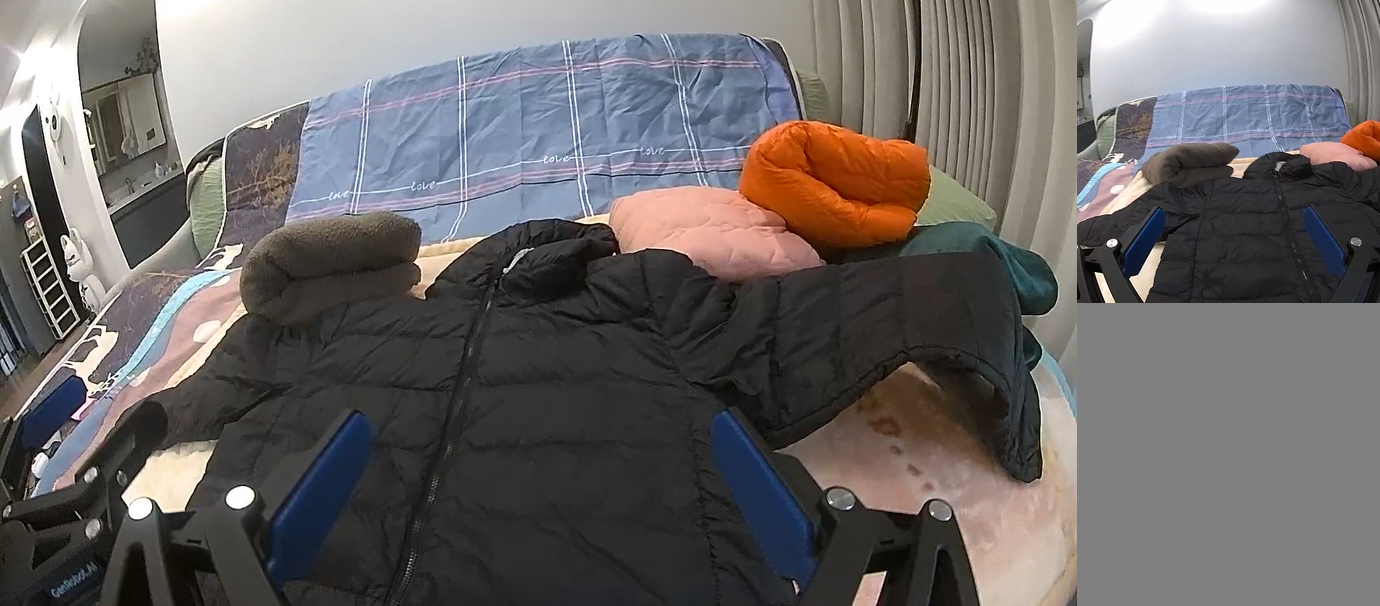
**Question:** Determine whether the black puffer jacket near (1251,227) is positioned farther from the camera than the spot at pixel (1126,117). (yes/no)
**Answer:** No

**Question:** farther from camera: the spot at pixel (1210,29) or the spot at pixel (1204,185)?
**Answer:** spot at pixel (1210,29)

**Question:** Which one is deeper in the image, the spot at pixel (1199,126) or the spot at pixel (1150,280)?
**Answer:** spot at pixel (1199,126)

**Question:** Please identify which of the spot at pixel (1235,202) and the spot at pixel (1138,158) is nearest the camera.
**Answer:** spot at pixel (1235,202)

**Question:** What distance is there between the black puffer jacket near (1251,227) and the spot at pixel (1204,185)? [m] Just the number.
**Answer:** 0.193

